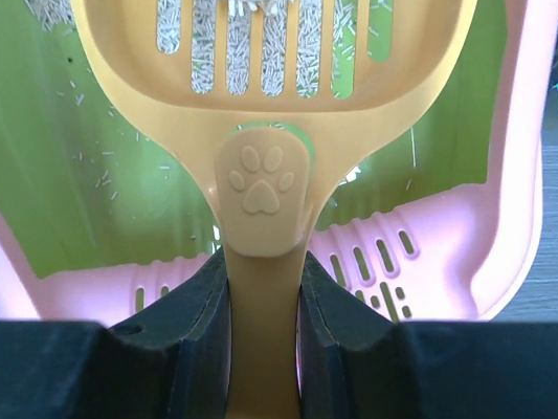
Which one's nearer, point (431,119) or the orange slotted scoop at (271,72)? The orange slotted scoop at (271,72)
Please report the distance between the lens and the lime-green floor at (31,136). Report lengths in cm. ~24.0 cm
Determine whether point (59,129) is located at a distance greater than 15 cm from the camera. Yes
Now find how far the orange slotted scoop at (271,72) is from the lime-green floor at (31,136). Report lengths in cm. ~18.3 cm
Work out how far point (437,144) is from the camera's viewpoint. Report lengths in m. ~0.268 m
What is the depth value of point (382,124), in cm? ~10.7 cm
